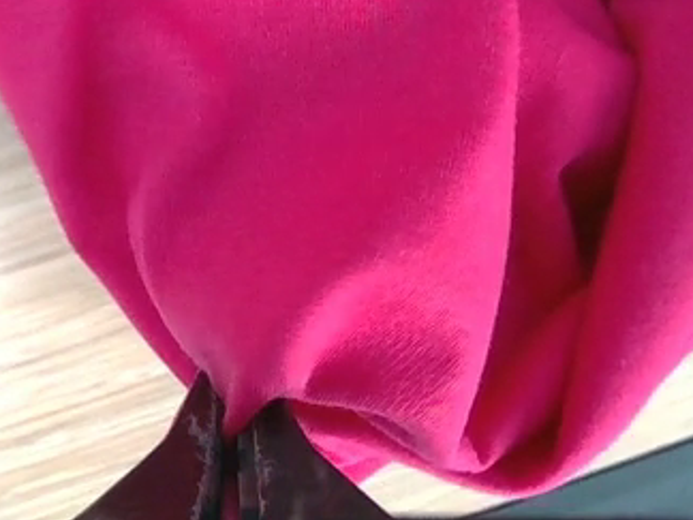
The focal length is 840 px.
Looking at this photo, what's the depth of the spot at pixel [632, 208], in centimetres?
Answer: 17.3 centimetres
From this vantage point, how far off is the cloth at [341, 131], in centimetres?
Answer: 13.3 centimetres
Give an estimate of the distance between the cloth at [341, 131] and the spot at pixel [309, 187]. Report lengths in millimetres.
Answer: 11 millimetres
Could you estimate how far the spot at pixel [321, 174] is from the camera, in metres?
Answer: 0.131 metres
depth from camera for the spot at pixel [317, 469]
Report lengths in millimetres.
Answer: 98 millimetres
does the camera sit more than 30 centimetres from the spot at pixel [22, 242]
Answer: no
